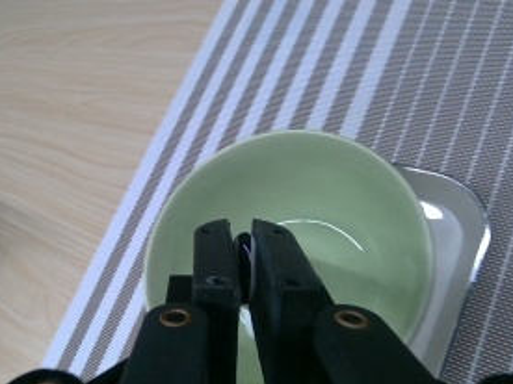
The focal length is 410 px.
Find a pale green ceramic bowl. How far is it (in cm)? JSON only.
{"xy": [302, 180], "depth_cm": 20.2}
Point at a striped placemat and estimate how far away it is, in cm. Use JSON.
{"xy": [448, 82], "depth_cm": 23.4}
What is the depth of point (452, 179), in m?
0.196
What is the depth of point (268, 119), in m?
0.280
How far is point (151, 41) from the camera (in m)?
0.370
